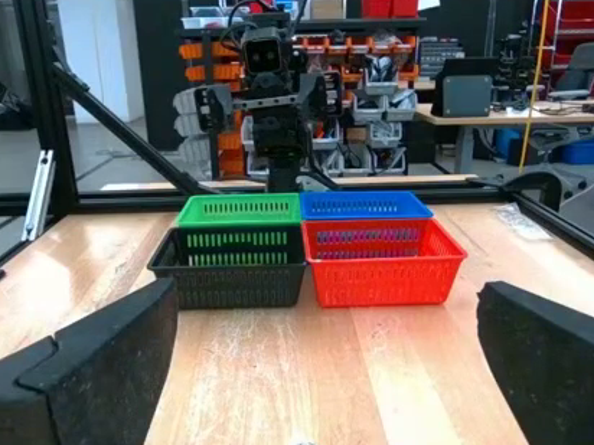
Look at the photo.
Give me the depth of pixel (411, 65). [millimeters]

2262 millimeters

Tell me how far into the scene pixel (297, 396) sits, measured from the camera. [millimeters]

345 millimeters

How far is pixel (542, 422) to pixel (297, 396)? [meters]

0.279 meters

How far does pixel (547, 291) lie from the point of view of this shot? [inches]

19.2 inches

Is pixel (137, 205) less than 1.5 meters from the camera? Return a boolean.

True

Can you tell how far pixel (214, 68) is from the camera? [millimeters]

2578 millimeters

